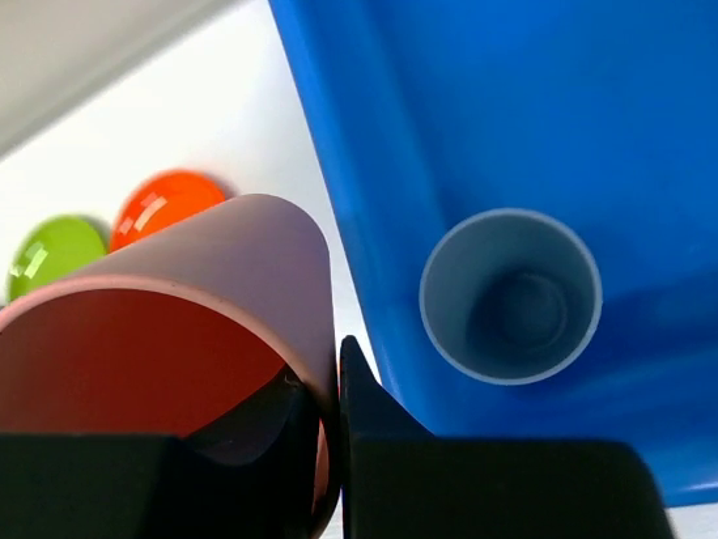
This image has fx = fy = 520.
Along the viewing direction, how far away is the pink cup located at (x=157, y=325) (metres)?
0.165 metres
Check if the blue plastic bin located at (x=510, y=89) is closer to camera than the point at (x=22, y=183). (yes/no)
Yes
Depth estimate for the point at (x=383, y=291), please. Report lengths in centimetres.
26.3 centimetres
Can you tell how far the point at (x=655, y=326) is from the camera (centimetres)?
33.7 centimetres
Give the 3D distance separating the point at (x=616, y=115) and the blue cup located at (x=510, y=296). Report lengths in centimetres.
14.8 centimetres
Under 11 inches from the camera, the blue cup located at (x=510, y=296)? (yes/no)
No
